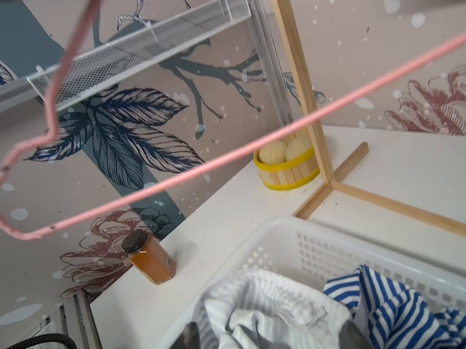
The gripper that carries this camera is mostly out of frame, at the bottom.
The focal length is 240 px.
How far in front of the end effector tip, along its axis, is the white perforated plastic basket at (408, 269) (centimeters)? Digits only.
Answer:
12.2
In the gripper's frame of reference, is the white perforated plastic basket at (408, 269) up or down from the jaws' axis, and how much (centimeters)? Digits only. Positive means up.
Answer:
-8.0
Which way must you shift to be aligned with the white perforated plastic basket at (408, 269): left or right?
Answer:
right
